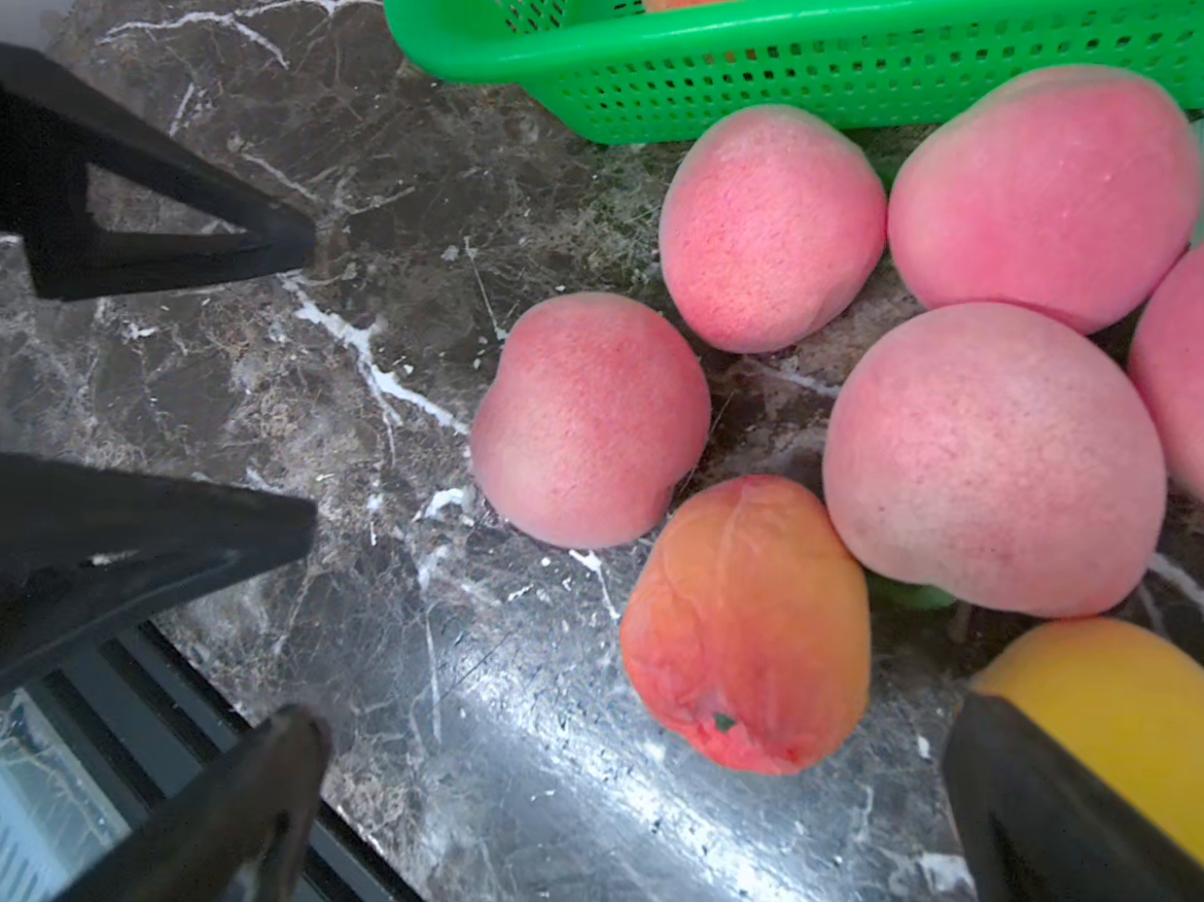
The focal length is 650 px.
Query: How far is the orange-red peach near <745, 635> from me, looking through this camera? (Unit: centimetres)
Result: 16
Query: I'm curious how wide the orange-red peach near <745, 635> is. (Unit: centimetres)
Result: 7
